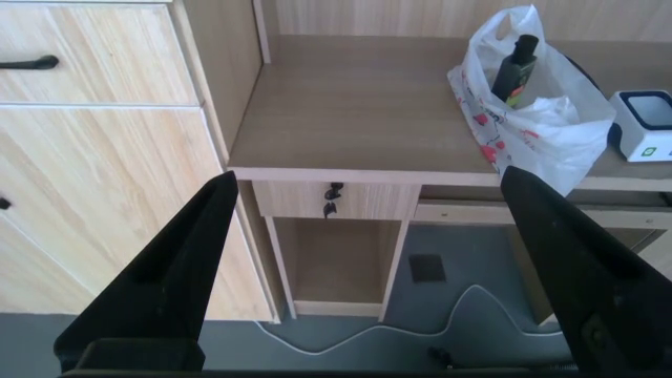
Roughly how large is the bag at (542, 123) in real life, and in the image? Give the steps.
Real size: about 29.4 cm
Edge pixels: (473, 35), (584, 177)
Apparent size = sqrt((584 - 473)^2 + (177 - 35)^2) = 180 px
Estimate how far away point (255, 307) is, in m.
0.865
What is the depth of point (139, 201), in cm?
57.2
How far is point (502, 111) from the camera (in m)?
0.490
